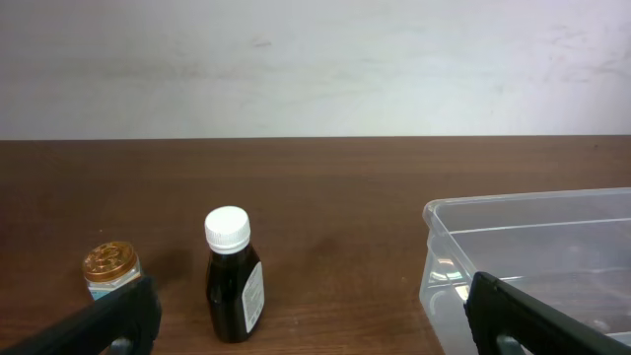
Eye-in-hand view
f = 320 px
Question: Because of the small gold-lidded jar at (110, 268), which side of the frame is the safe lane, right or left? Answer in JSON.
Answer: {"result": "right"}

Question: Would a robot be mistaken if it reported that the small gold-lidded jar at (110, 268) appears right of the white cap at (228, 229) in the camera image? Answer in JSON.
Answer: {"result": "yes"}

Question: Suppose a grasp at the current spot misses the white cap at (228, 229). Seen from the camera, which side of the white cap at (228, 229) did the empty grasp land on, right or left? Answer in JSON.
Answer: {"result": "right"}

